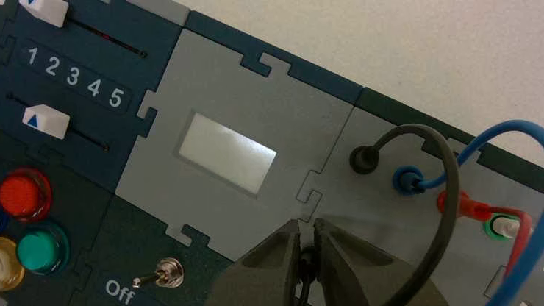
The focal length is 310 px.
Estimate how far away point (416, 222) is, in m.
0.141
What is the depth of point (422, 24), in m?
0.137
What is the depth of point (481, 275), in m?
0.138
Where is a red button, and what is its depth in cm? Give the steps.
Pixel: (26, 187)
Edge pixels: (25, 168), (25, 221)
Size in pixels = 221 - 168 = 53 px
True size: about 3.0 cm
Depth = focal length * true size / size in pixels = 310 * 3.0 / 53 = 17.5 cm
